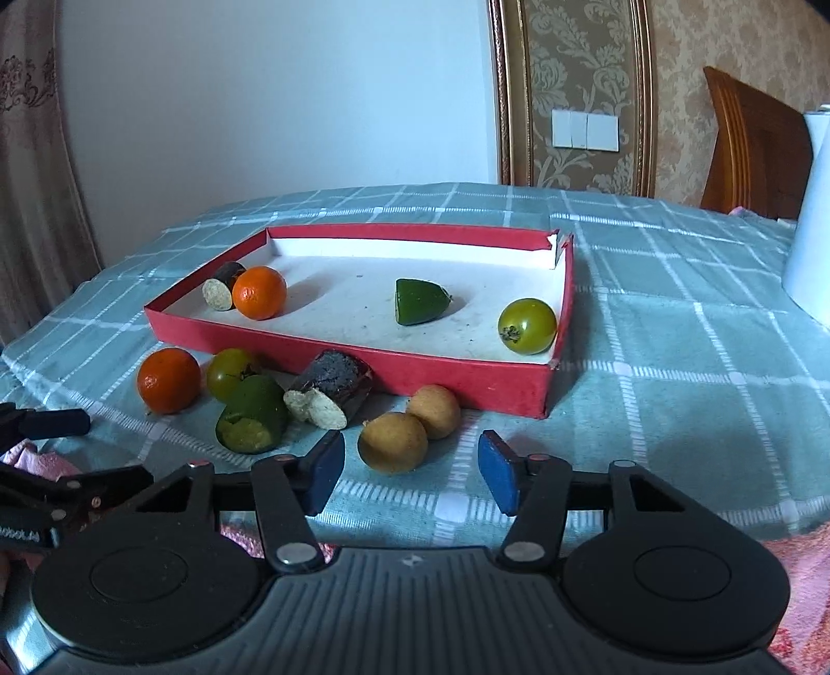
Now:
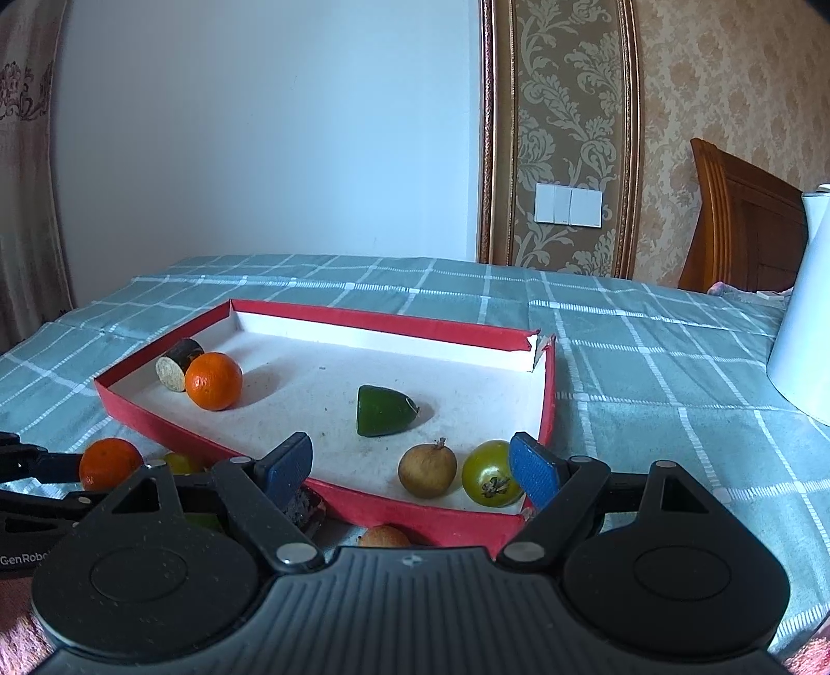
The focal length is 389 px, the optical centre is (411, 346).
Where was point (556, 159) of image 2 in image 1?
[570, 86]
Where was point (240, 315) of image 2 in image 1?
[277, 242]
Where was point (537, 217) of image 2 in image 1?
[555, 142]
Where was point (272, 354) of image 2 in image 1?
[310, 270]
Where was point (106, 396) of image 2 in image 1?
[157, 320]
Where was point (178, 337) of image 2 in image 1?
[221, 262]
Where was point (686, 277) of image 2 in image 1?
[706, 200]
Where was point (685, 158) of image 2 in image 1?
[698, 85]
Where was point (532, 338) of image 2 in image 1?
[552, 237]
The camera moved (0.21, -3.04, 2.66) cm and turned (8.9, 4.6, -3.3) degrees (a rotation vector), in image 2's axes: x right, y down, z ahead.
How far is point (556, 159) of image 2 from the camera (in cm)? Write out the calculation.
In image 1: (570, 86)
Lens distortion: too large to triangulate
Depth ≈ 74.1 cm
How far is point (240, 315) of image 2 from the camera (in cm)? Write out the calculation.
In image 1: (277, 242)
Lens distortion: too large to triangulate
Depth ≈ 37.8 cm
